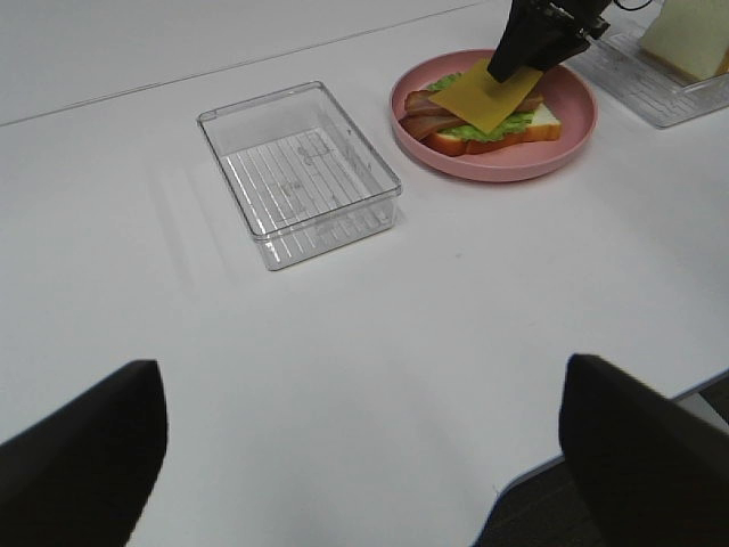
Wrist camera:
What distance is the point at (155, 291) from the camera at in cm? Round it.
47
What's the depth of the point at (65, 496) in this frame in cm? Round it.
8
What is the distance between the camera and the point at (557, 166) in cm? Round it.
53
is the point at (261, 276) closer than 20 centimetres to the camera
no
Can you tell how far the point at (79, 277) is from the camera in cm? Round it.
48
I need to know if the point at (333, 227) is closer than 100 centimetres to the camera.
yes
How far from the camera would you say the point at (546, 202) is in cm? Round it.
52
